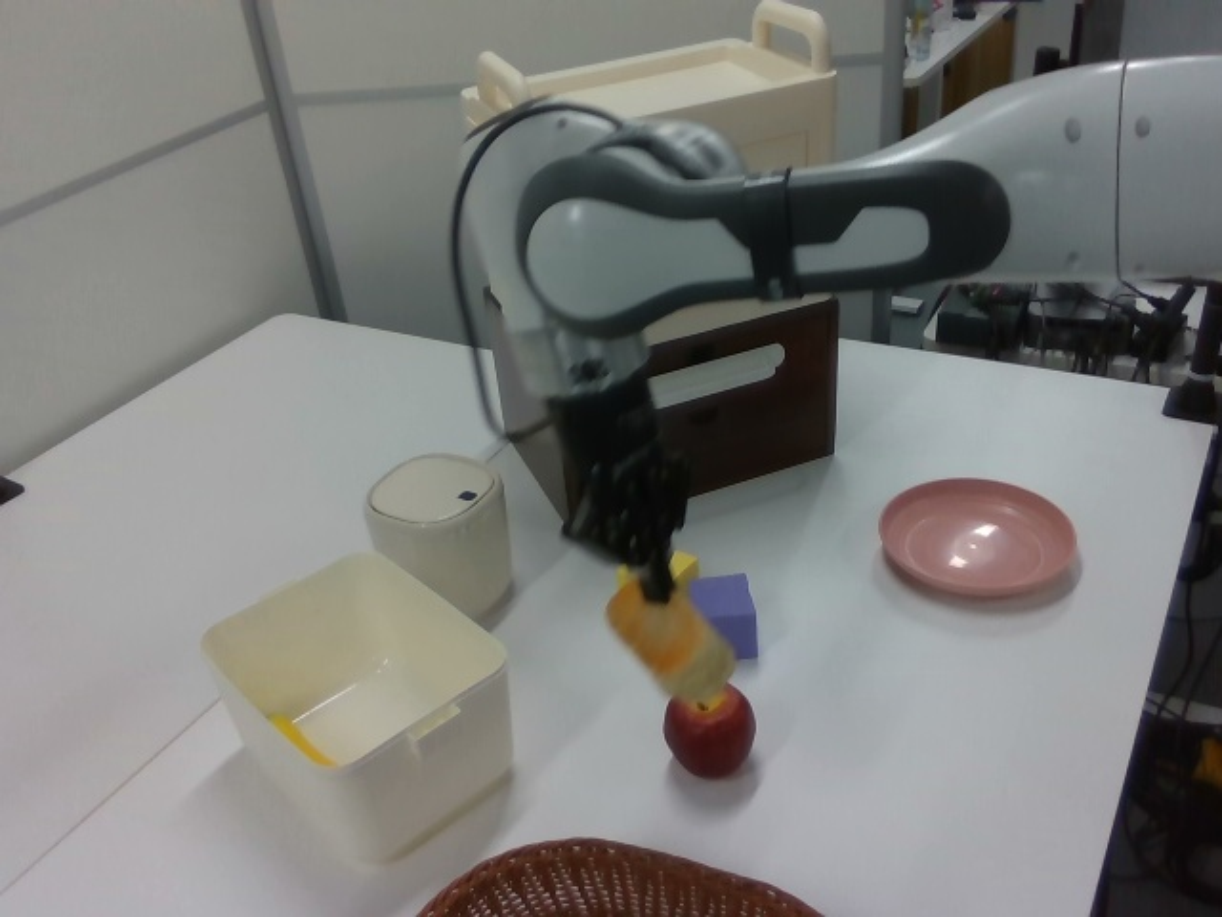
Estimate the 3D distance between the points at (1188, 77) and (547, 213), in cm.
31.9
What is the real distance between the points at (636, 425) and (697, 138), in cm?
19.4
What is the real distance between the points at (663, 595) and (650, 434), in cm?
13.0
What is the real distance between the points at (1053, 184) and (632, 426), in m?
0.315
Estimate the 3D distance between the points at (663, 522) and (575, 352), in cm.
16.0
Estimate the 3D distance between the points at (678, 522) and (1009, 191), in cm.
36.7
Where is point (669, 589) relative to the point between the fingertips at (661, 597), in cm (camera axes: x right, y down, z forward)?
0.5, -0.6, -0.6
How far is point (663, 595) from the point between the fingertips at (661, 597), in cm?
1.5
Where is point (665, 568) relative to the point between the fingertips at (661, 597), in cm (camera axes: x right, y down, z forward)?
0.2, -2.3, -1.4
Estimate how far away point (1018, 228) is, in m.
0.574
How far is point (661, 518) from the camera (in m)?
0.835
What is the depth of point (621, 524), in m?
0.836
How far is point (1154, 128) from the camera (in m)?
0.549
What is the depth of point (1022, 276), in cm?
60.1
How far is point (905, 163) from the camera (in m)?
0.571
